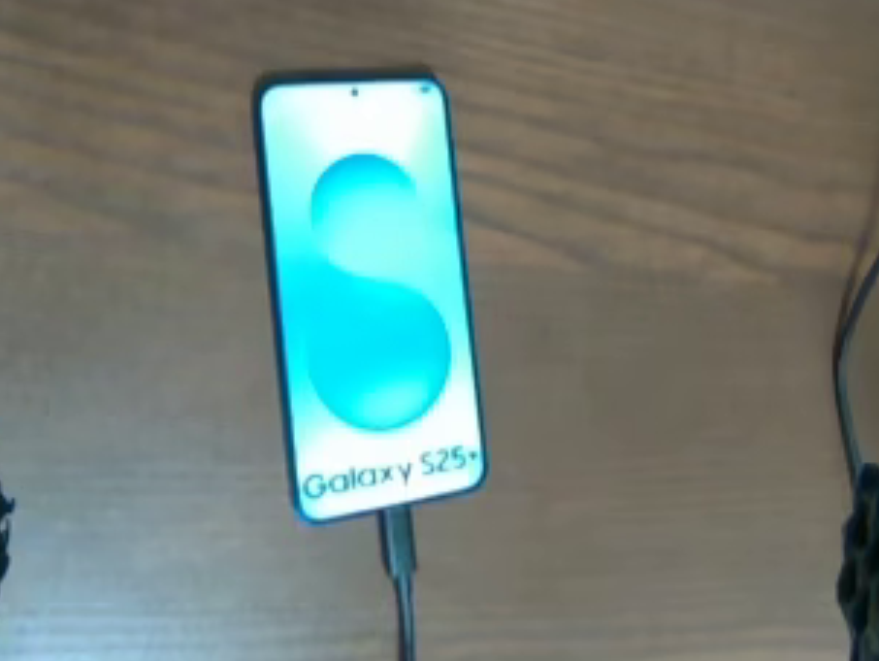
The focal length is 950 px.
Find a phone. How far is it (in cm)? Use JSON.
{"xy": [353, 141], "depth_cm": 34.8}
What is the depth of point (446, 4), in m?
0.381
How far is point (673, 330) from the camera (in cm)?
41.0
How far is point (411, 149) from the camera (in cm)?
35.6
